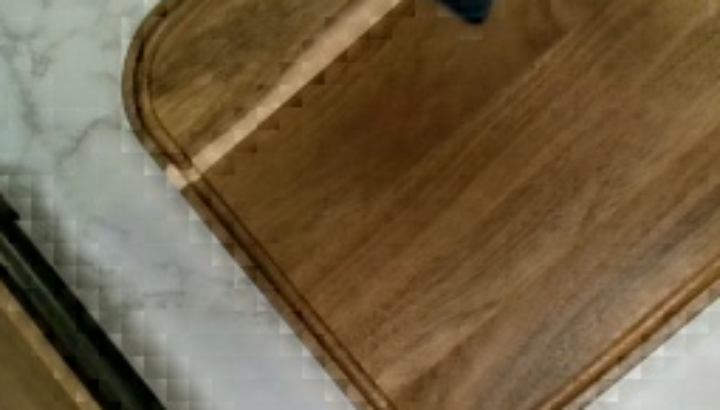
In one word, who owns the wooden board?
Unknown
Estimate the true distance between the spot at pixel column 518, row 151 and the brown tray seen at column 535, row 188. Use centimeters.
2.1 cm
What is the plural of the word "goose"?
Geese
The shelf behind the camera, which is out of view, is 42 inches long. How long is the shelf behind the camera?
42 inches
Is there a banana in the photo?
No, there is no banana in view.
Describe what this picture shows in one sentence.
A brown wooden board with a groove around its edge and a pale stripe across it lies on a white, grey-veined marble-look surface.
